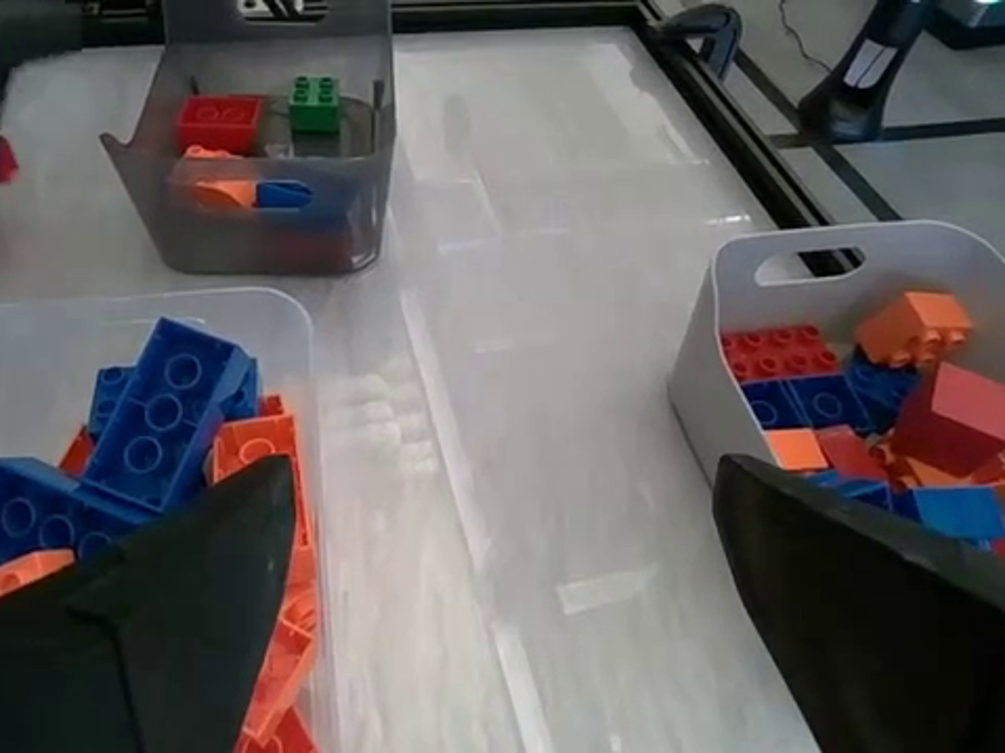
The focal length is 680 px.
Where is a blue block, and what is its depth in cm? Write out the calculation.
Pixel: (827, 401)
Edge pixels: (791, 396), (864, 407)
Size in the image = √((864 − 791)² + (407 − 396)²) = 74 px
Physical size ≈ 3.3 cm
Distance = focal length × physical size ÷ size in the image = 680 × 3.3 ÷ 74 = 30.3 cm
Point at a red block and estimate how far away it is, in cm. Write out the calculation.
Pixel: (953, 433)
Edge pixels: (941, 468), (977, 374)
Size in the image = √((977 − 941)² + (468 − 374)²) = 101 px
Physical size ≈ 4.1 cm
Distance = focal length × physical size ÷ size in the image = 680 × 4.1 ÷ 101 = 27.6 cm
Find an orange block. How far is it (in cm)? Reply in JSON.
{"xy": [922, 326], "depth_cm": 30.6}
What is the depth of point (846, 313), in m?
0.34
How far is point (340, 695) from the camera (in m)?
0.26
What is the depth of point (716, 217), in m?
0.44
